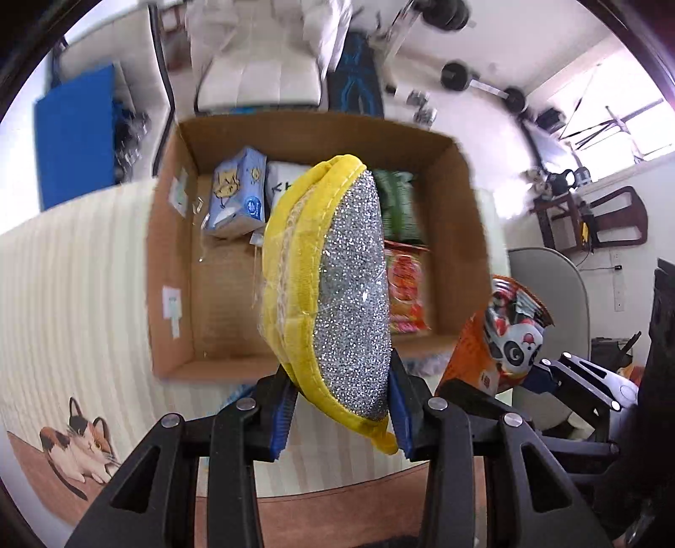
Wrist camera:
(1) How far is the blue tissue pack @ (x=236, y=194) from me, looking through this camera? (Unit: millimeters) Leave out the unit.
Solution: 256
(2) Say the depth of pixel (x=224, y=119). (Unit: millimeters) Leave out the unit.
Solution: 217
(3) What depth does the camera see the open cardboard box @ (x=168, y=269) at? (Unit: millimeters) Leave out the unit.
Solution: 234
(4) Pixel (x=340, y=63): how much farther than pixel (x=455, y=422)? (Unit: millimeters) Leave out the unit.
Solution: 946
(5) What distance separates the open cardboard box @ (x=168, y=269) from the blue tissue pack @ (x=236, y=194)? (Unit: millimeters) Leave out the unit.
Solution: 111
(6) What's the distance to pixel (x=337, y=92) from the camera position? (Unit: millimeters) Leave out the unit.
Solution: 1019
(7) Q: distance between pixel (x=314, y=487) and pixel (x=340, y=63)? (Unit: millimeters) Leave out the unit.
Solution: 1631
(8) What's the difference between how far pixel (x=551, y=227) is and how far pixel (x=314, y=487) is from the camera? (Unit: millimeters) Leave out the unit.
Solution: 1182
